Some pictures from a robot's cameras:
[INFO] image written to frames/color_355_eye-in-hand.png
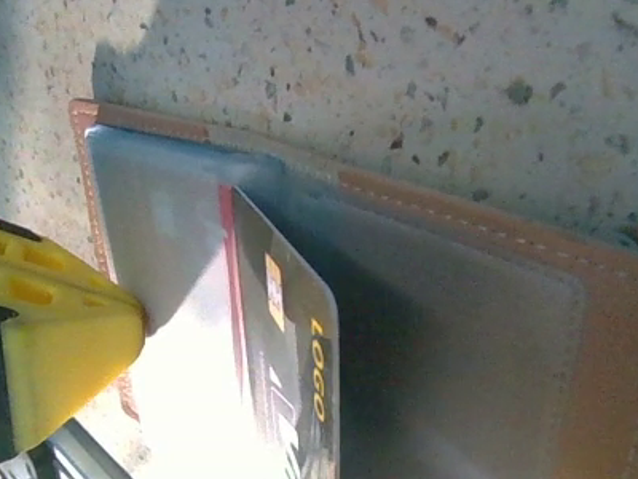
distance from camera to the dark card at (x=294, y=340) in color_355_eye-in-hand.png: 10.9 centimeters
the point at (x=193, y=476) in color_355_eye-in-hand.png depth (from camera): 18.0 centimeters
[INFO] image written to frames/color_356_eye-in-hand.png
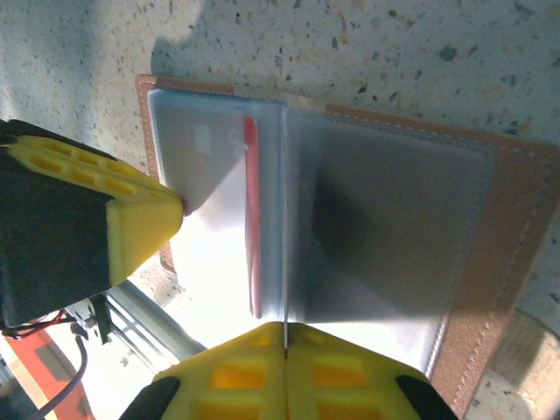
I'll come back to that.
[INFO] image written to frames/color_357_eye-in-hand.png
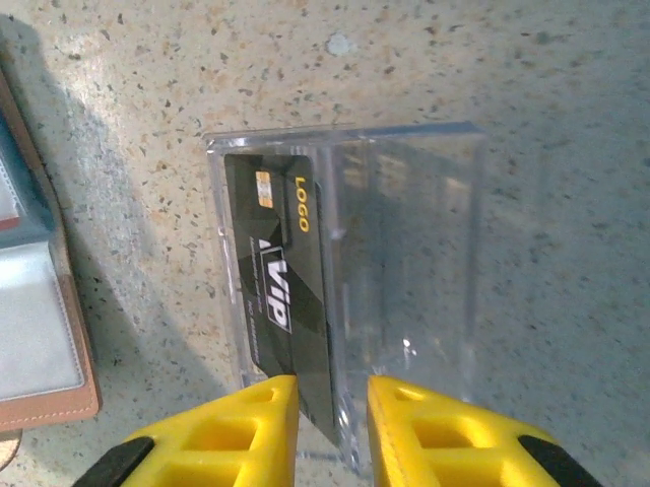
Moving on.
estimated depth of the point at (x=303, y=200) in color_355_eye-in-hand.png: 11.4 centimeters
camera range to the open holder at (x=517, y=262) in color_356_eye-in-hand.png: 8.3 centimeters
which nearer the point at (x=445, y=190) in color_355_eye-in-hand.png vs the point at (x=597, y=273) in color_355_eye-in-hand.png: the point at (x=597, y=273) in color_355_eye-in-hand.png
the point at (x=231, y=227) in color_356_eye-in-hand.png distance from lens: 13.6 centimeters
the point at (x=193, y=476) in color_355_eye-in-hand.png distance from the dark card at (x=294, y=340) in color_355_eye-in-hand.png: 9.4 centimeters
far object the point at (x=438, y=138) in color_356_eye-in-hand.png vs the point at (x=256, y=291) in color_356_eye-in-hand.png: the point at (x=256, y=291) in color_356_eye-in-hand.png
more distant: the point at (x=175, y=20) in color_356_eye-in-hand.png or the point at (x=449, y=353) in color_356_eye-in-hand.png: the point at (x=175, y=20) in color_356_eye-in-hand.png
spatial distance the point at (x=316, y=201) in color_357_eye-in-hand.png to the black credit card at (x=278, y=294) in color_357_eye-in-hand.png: 4.1 centimeters
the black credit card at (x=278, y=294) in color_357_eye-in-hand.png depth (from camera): 13.3 centimeters
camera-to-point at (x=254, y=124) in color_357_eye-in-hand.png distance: 14.7 centimeters
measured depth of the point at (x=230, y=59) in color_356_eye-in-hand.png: 12.2 centimeters
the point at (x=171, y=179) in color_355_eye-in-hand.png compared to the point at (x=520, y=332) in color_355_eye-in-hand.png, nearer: the point at (x=520, y=332) in color_355_eye-in-hand.png
